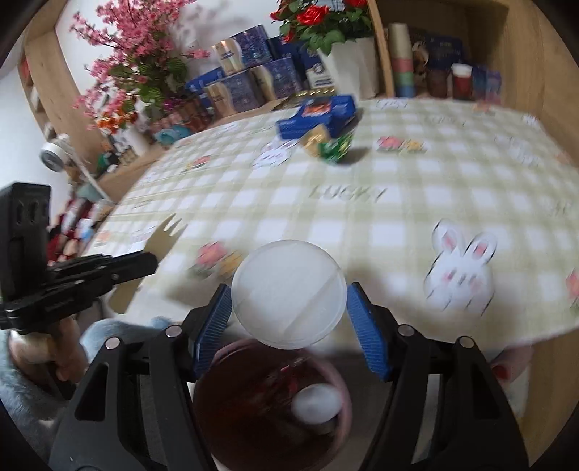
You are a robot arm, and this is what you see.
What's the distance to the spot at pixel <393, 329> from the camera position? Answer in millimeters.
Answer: 75 millimeters
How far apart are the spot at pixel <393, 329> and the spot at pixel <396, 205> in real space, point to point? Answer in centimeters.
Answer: 18.8 centimeters
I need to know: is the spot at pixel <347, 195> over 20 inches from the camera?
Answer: no
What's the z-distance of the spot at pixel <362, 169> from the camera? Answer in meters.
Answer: 0.288 meters
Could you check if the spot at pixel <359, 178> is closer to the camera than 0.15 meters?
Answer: no
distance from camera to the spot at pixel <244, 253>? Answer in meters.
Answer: 0.252 meters
